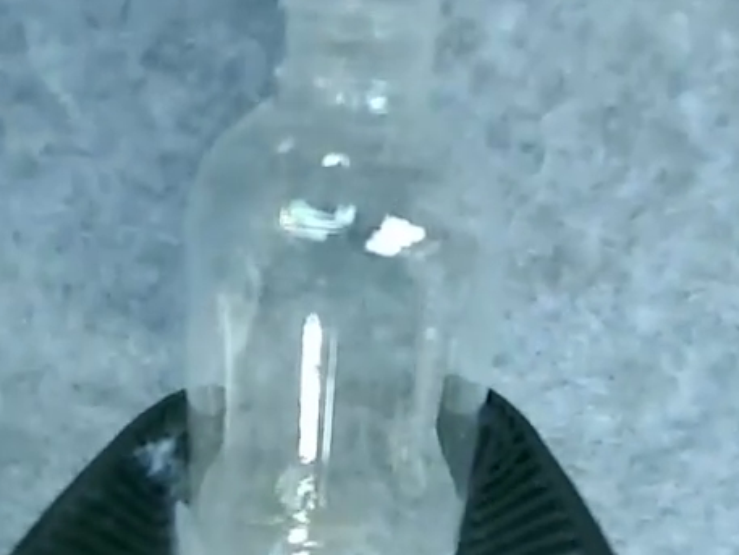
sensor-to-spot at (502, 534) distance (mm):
91
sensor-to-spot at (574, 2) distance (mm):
97
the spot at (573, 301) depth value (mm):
118
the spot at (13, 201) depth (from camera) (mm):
115
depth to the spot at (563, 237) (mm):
113
